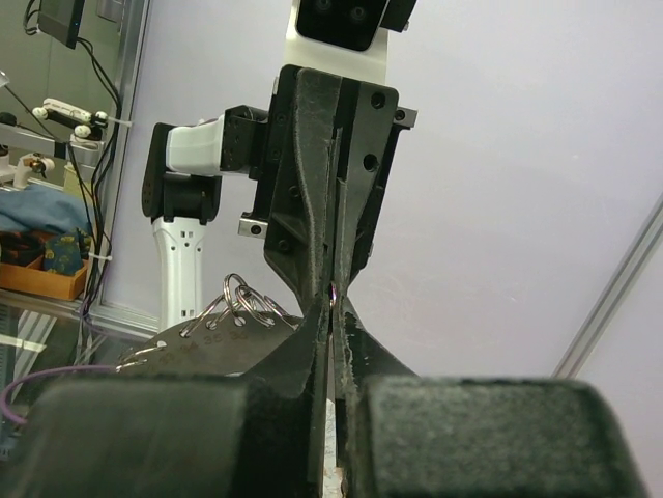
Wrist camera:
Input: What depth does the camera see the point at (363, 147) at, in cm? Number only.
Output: 19.7
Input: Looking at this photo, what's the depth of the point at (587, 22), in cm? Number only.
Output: 67.7
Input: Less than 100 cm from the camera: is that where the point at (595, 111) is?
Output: Yes.
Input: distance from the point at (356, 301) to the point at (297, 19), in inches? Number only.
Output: 26.9
